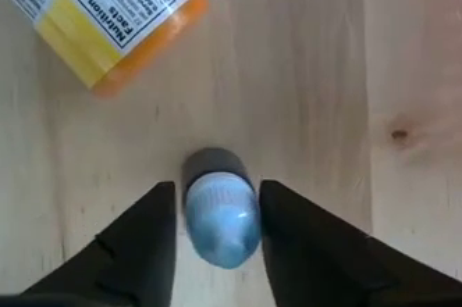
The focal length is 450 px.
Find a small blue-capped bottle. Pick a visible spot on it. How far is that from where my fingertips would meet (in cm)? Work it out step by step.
Where the fingertips would meet: at (227, 204), depth ≈ 10.9 cm
Small blue-capped bottle: at (221, 213), depth ≈ 9.7 cm
Forward = object depth - fingertip depth = 9.7 - 10.9 = -1.2 cm
Right of the fingertips ≈ -0.2 cm
Down from the fingertips ≈ 0.0 cm
Straight-line distance = sqrt(forward^2 + right^2 + down^2) = sqrt((-1.2)^2 + (-0.2)^2 + 0.0^2) = 1.2 cm
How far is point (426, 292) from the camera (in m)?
0.058
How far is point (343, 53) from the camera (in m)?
0.127
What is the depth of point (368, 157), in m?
0.133
